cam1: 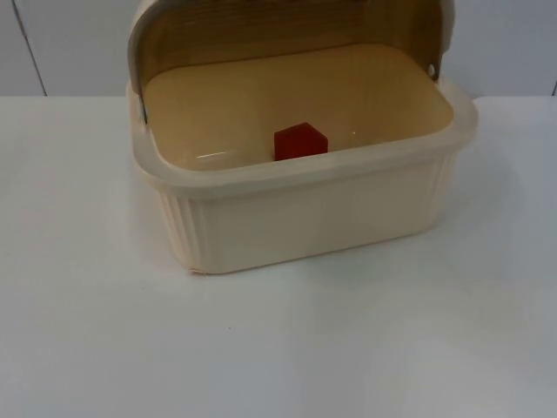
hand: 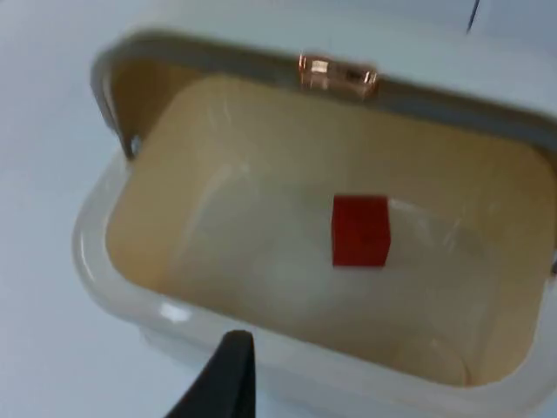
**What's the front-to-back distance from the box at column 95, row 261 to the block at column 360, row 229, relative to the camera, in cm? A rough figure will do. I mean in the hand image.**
Around 9 centimeters.

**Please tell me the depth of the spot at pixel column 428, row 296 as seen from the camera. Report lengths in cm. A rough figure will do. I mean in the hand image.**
Around 48 centimeters.

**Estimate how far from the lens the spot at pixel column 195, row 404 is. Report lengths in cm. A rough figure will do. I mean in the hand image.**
Around 8 centimeters.

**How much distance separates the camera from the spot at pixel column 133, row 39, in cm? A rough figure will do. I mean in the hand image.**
Around 35 centimeters.

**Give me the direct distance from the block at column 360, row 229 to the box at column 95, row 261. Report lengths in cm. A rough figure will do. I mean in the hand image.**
Around 22 centimeters.

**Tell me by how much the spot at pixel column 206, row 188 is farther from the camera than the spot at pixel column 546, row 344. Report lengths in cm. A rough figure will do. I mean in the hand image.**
Around 22 centimeters.

